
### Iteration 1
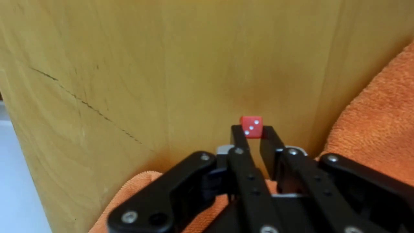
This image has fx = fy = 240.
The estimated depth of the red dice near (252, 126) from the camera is 168 mm.

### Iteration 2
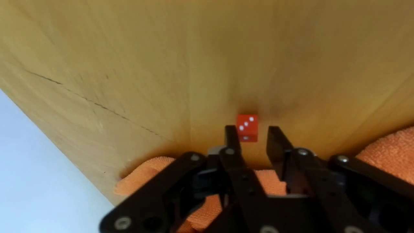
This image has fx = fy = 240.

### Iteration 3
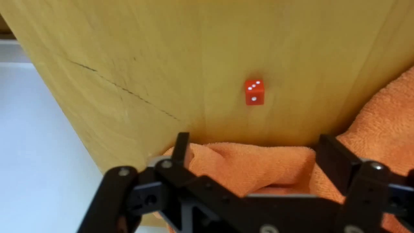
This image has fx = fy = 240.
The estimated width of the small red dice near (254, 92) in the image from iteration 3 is 16 mm.
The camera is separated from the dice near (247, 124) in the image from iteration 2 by 168 mm.
